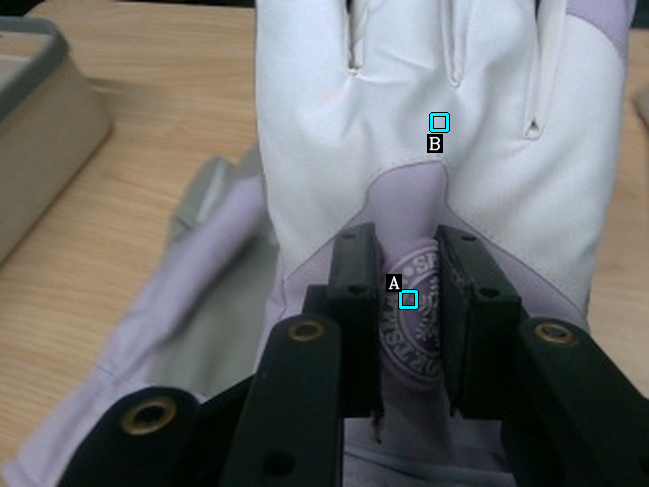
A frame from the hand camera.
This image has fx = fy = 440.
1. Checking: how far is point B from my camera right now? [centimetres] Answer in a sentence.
The distance from the camera to point B comes out to 9.9 cm.
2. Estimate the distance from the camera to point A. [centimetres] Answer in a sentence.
Looking through the camera, point A is about 8.9 cm away.
